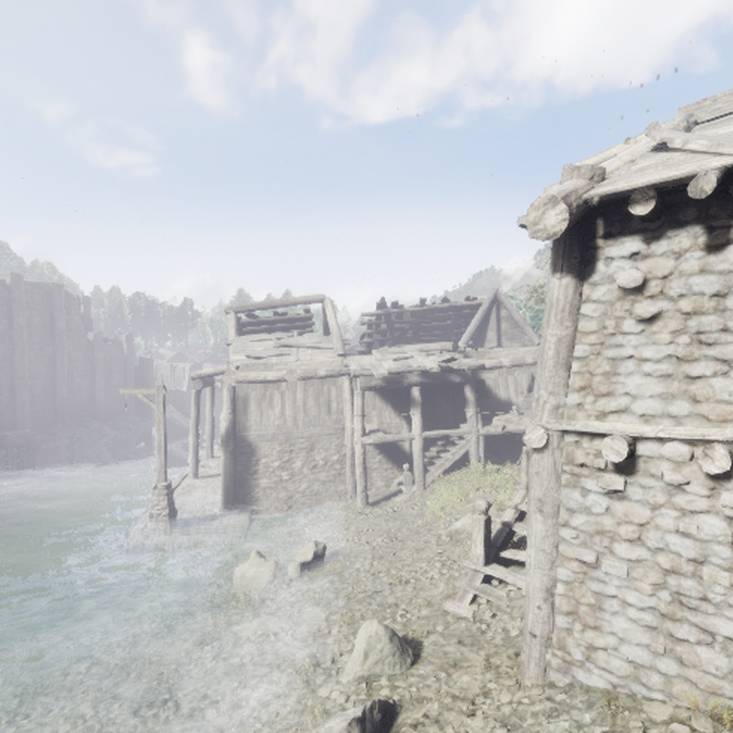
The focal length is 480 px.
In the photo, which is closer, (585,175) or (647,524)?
(647,524)

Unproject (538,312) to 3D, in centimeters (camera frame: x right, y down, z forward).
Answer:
(1318, -401, 3651)

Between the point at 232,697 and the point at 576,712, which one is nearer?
the point at 576,712

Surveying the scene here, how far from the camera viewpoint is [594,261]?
246 inches

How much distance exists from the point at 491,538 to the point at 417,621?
2.34m

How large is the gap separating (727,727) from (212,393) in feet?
88.9

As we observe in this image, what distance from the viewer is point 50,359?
42.1 meters

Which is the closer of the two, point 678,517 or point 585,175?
point 678,517

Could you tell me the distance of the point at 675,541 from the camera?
535cm

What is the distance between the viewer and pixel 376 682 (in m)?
7.27

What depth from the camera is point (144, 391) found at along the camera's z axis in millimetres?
17464

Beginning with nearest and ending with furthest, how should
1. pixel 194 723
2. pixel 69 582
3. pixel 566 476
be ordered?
pixel 566 476
pixel 194 723
pixel 69 582

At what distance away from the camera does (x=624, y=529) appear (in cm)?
574

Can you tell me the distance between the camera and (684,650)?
5.19m

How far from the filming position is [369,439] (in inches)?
702

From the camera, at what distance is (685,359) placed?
214 inches

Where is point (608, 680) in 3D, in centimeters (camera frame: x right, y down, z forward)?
(304, 394, 573)

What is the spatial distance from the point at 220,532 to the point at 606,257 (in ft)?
50.9

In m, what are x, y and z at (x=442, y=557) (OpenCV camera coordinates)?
(1.93, 4.83, 11.73)

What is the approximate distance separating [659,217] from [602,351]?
1694 mm

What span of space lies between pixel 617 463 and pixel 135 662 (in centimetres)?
989

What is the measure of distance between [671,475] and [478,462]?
43.7 feet

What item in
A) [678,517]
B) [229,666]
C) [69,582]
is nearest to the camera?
[678,517]
